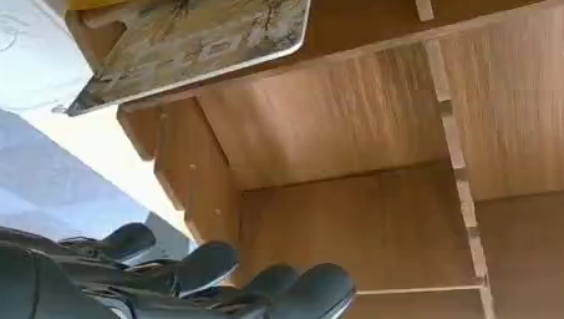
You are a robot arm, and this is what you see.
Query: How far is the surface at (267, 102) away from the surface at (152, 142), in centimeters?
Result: 5.5 cm.
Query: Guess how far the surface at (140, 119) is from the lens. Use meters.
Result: 0.189 m.
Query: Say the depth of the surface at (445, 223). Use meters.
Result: 0.223 m.
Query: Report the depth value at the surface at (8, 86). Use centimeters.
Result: 25.4 cm.
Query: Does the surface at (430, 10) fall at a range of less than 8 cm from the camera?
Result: No.
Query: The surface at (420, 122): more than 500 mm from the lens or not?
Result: No.
